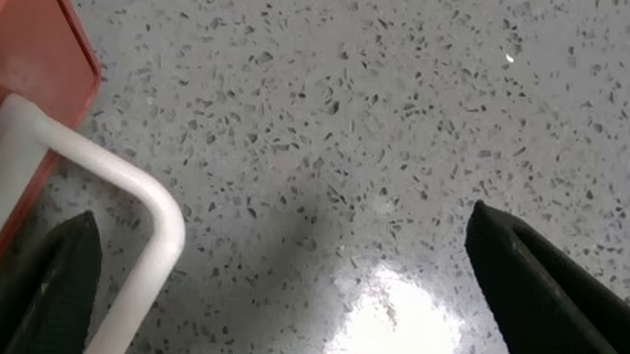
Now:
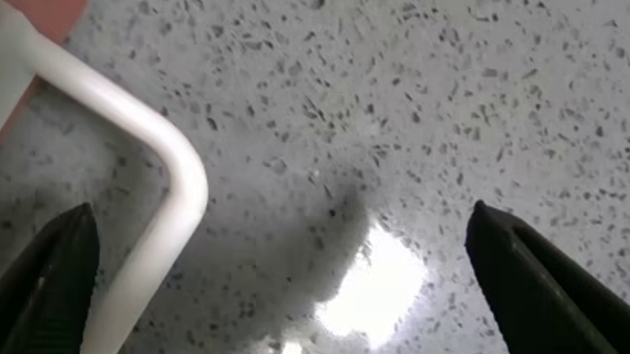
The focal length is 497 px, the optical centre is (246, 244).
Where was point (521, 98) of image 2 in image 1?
[515, 172]
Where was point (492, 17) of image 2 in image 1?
[481, 108]
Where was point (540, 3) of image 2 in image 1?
[521, 93]
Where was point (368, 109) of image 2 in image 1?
[382, 191]
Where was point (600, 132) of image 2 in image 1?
[590, 196]
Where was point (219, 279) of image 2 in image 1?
[265, 342]
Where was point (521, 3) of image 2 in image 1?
[505, 95]
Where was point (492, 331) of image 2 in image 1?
out of view
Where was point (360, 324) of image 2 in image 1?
out of view
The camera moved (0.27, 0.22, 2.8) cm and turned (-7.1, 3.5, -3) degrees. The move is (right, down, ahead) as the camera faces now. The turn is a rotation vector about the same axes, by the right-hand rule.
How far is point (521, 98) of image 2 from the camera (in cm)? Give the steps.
Same point in image 1: (515, 172)
Lens distortion: small
Without the rotation = (515, 172) rotated by (7.1, -3.5, 3) degrees = (488, 124)
Disparity in x = 488 - 521 = -33 px
Pixels from centre = 488 - 246 = 242 px
Depth = (focal length × move right - pixels from centre × move ahead) / disparity = (497 × 0.27 - 242 × 2.8) / (-33) = (134.19 - 677.6) / (-33) = -543.41 / (-33) = 16.5 cm
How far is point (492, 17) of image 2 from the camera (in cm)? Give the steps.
Same point in image 1: (481, 108)
Lens distortion: small
Without the rotation = (481, 108) rotated by (7.1, -3.5, 3) degrees = (462, 56)
Disparity in y = 56 - 17 = 39 px
Pixels from centre = 56 - 244 = -188 px
Depth = (focal length × move down - pixels from centre × move ahead) / disparity = (497 × 0.22 - (-188) × 2.8) / 39 = (109.34 - (-526.4)) / 39 = 635.74 / 39 = 16.3 cm
